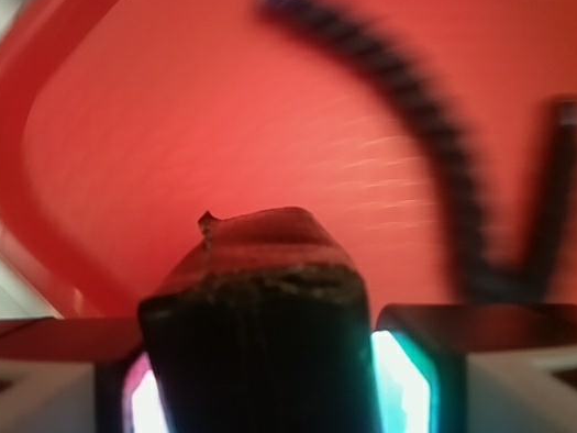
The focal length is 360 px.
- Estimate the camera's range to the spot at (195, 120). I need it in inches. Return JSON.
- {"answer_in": 6.0}
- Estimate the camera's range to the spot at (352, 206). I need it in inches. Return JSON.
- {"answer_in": 6.3}
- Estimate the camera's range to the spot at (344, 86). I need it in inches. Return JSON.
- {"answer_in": 6.2}
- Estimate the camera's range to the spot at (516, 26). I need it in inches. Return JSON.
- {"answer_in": 6.4}
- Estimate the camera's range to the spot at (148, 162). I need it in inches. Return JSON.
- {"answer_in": 5.9}
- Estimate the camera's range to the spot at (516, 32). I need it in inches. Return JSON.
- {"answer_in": 6.4}
